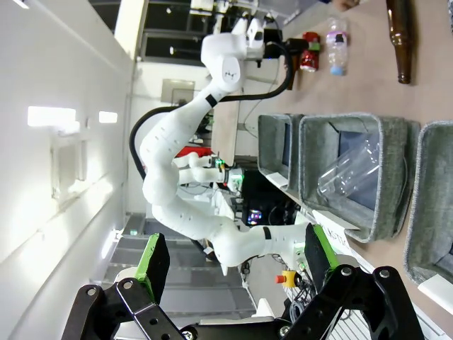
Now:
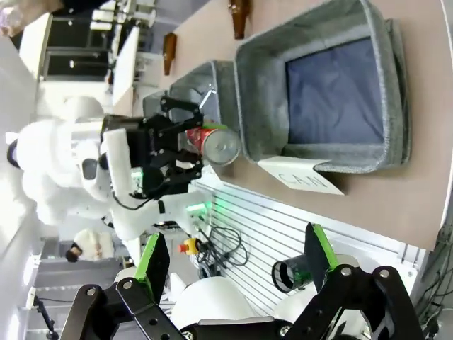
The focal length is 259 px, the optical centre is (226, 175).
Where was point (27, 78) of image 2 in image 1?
[123, 60]
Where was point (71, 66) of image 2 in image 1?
[171, 53]
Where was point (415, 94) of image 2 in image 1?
out of view
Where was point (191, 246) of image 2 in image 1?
[289, 279]
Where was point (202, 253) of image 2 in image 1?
[299, 289]
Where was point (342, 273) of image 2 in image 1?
on the gripper
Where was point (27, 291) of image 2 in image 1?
[103, 265]
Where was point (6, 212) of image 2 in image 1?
[92, 188]
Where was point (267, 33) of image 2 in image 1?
out of view
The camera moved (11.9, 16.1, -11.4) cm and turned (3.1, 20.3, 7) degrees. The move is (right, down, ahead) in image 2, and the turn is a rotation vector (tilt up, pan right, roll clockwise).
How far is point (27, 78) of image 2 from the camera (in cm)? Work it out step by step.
In image 1: (123, 60)
Lens distortion: too large to triangulate
Estimated depth: about 365.6 cm
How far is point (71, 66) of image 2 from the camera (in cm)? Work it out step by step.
In image 1: (171, 53)
Lens distortion: too large to triangulate
Estimated depth: about 444.4 cm
